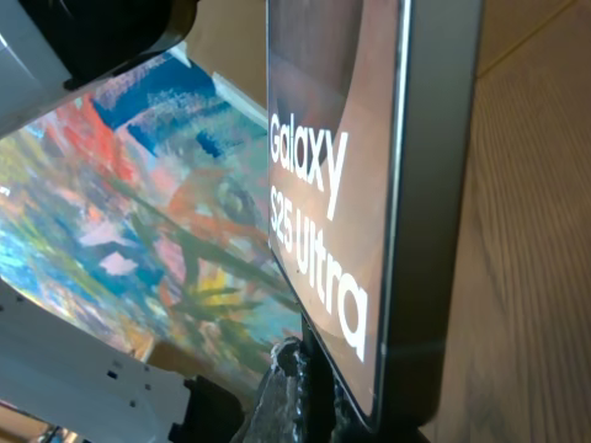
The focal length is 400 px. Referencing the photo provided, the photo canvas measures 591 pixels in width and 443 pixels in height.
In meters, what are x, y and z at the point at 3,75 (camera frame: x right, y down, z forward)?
(-0.132, -0.066, 0.184)

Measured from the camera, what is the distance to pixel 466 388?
0.321 meters

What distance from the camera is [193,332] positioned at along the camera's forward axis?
1474 mm

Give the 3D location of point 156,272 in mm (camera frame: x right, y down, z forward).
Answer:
(-432, 160, 1266)

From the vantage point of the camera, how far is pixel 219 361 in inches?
62.00

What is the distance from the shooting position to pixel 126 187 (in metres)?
1.027

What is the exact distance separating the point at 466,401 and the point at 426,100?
0.342 meters

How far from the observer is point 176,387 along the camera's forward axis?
341 mm

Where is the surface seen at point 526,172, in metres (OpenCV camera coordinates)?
(0.242, -0.051, 0.407)

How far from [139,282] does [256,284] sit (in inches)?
16.85

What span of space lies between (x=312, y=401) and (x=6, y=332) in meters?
0.302

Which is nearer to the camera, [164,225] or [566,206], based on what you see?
[566,206]

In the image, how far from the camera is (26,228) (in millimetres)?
1269

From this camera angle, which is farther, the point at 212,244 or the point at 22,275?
the point at 22,275

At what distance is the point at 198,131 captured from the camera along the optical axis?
84.9cm

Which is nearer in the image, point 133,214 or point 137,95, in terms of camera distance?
point 137,95

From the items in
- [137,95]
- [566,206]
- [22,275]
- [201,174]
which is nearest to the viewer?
[566,206]

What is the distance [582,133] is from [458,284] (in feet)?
0.618

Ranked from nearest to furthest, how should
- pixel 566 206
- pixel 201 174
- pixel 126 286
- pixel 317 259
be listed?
pixel 317 259 < pixel 566 206 < pixel 201 174 < pixel 126 286

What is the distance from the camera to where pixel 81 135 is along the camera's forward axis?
37.10 inches

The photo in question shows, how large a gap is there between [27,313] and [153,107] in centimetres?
62.4

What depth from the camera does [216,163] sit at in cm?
89.8
